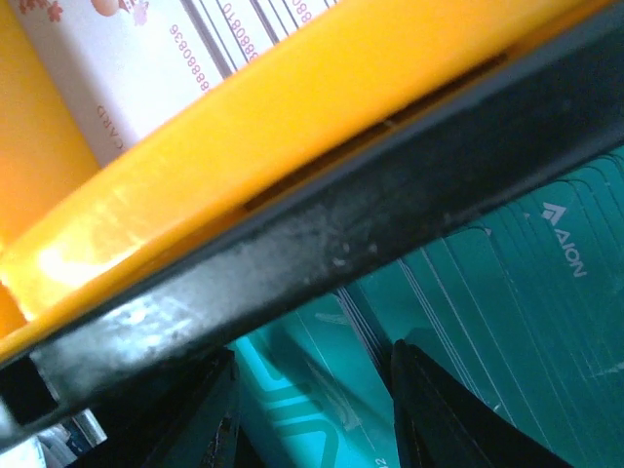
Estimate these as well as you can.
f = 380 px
point 446,320 depth value:
0.098m
far object point 402,186 vs point 522,254:
Point 522,254
camera-to-point 418,397 distance:
0.079m
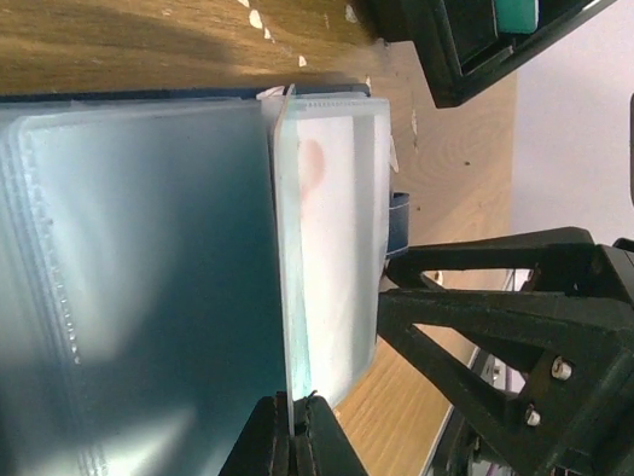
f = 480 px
point 550,70 depth value:
0.565m
far object point 401,414 vs point 481,418:
Point 401,414
camera-to-point 449,392 distance:
0.169m
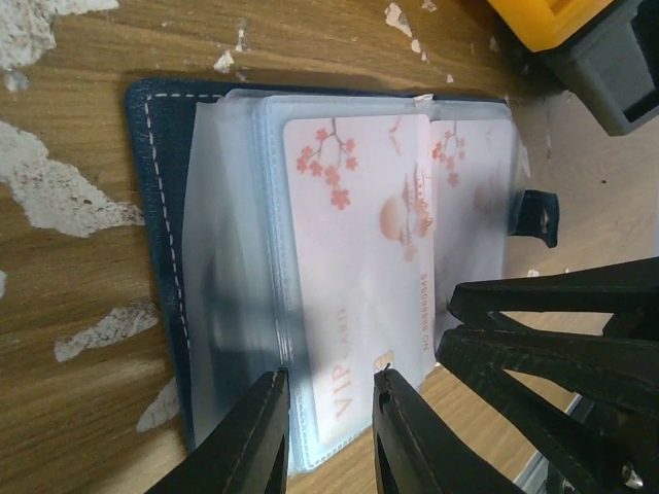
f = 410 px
point 125,311 depth value:
0.083m
far object point 113,204 vs point 479,18:
Point 479,18
camera-to-point 576,423 distance:
0.133m
